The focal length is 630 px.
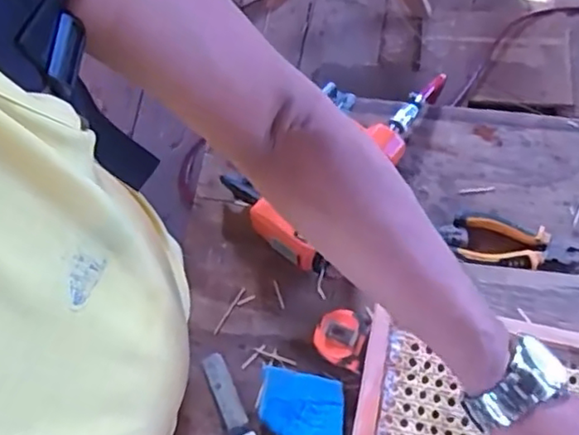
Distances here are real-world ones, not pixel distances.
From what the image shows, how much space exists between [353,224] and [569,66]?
4.911ft

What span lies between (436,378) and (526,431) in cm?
19.8

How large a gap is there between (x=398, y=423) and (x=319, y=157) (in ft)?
0.948

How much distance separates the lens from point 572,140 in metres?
0.793

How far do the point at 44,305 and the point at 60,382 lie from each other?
51 mm

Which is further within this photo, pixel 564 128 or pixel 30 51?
pixel 564 128

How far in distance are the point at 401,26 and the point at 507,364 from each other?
1.598 meters

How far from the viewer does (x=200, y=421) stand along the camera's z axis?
67.9 centimetres

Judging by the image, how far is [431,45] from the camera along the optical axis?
177.2cm

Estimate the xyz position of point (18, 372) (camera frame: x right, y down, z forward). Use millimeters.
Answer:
(-122, 70, 283)

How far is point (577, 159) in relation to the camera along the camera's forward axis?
78.4 centimetres

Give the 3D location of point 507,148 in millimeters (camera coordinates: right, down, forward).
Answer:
(275, -87, 791)

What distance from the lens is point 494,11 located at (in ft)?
5.936

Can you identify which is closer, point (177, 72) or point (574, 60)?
point (177, 72)

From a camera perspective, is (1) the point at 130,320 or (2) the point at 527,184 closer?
(1) the point at 130,320

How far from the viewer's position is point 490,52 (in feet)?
5.736

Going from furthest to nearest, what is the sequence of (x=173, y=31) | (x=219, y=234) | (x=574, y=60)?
(x=574, y=60), (x=219, y=234), (x=173, y=31)

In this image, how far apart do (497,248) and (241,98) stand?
0.485 m

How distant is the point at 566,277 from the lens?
691 mm

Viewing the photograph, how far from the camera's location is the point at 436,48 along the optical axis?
176.3cm

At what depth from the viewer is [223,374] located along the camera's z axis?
0.695 m

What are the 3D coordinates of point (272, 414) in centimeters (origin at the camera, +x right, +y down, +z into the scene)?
(-1.8, 20.9, 66.6)

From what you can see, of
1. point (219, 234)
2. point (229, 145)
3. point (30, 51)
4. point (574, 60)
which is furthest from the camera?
point (574, 60)
